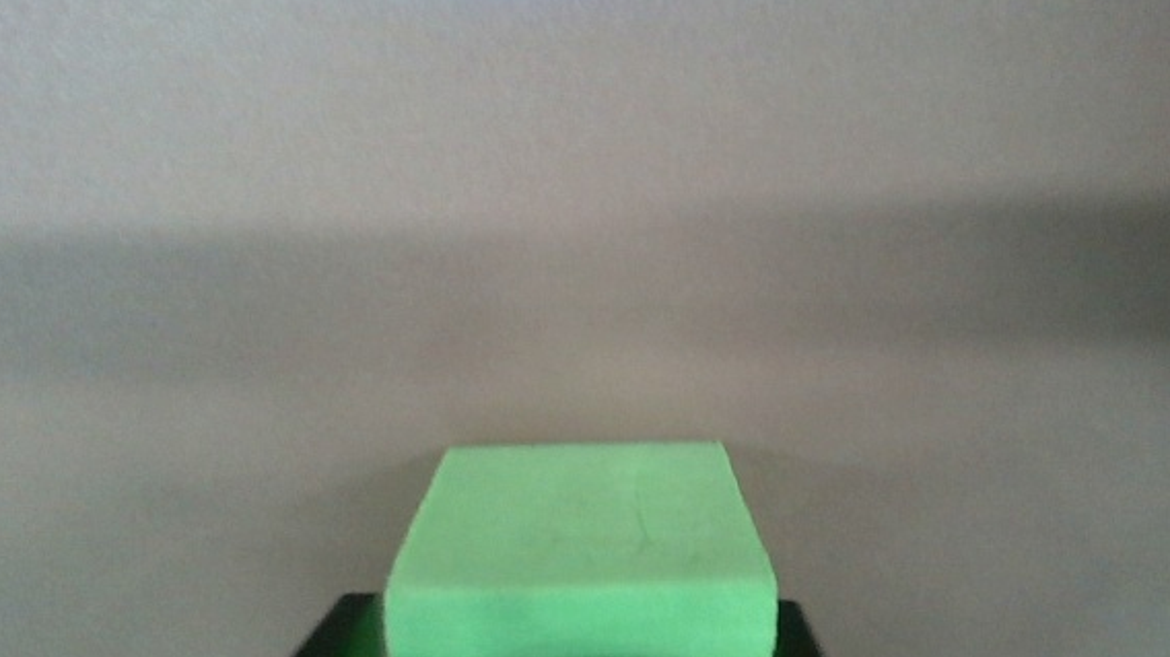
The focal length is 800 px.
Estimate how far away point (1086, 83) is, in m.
0.15
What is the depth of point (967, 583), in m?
0.18
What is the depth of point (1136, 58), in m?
0.15
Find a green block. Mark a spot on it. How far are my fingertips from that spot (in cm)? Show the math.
Where the fingertips would meet: pixel (570, 652), depth ≈ 16.4 cm
Green block: pixel (579, 598), depth ≈ 11.9 cm
Ahead = object depth − fingertip depth = 11.9 − 16.4 = -4.5 cm
Right of the fingertips ≈ 0.4 cm
Down from the fingertips ≈ -2.5 cm
Straight-line distance = √(ahead² + right² + down²) = √((-4.5)² + 0.4² + (-2.5)²) = 5.2 cm
